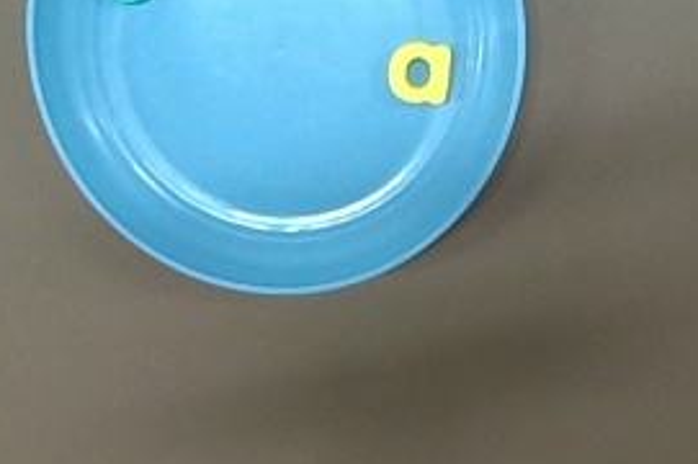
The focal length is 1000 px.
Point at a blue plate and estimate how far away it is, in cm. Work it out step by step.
Position in the image: (274, 21)
Endpoints: (29, 33), (524, 33)
Span in pixels = 524 - 29 = 495 px
Physical span: about 19.6 cm
Depth = focal length * physical span / span in pixels = 1000 * 19.6 / 495 = 39.6 cm
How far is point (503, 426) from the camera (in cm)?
46.0
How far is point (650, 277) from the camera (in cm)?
43.3
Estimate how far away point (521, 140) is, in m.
0.417
